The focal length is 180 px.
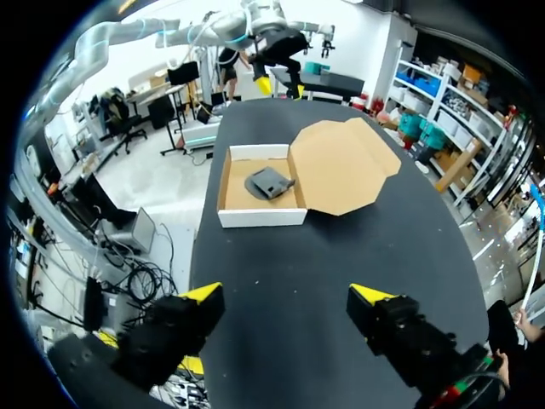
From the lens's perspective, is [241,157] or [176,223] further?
[176,223]

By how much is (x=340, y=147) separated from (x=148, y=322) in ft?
1.224

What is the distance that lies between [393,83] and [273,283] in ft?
12.589

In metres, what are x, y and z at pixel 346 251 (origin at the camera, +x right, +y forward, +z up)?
(0.106, 0.293, -0.057)

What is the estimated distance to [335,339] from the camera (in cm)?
20.7

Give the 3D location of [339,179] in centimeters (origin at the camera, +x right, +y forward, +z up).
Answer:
(9.3, 29.0, 6.7)

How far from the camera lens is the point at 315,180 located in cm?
31.3

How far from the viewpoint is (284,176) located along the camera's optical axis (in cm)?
38.8

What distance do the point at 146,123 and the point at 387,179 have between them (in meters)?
4.007

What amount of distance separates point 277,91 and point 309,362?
9.326 feet

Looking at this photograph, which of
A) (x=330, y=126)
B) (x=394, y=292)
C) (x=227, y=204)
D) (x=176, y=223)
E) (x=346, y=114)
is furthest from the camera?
(x=176, y=223)

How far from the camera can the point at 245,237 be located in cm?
29.4

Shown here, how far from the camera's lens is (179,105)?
1.735m

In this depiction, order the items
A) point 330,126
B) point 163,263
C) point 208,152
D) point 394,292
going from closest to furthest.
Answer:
point 394,292
point 330,126
point 163,263
point 208,152

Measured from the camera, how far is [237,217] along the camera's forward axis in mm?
277

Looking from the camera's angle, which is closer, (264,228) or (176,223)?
(264,228)

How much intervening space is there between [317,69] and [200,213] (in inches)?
82.98

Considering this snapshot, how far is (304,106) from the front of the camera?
69.3 cm

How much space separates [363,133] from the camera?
0.311 meters

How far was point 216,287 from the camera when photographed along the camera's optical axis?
9.5cm

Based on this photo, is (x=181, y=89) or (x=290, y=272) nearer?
(x=290, y=272)

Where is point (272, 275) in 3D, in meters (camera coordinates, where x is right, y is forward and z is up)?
(-0.018, 0.259, -0.086)

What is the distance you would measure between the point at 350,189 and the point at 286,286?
7.07 inches
